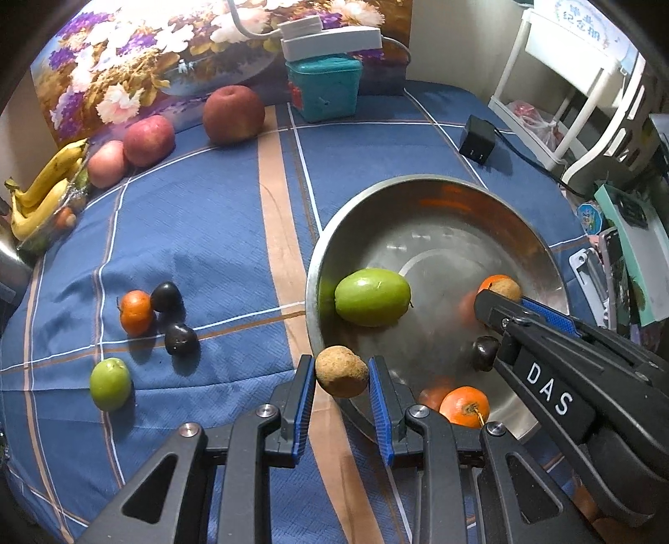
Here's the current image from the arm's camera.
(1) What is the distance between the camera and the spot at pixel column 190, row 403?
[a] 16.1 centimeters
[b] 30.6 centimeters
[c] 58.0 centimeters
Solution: [a]
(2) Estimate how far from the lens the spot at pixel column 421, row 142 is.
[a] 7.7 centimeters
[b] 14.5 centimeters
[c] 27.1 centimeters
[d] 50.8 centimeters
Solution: [c]
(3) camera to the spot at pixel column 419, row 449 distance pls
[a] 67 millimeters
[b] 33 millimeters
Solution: [a]
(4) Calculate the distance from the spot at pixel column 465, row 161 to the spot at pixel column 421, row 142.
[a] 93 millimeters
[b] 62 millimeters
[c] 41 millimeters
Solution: [b]
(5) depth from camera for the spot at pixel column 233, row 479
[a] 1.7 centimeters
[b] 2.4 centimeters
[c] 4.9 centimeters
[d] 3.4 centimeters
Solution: [c]
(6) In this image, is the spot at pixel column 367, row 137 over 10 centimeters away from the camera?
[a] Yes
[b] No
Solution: [a]
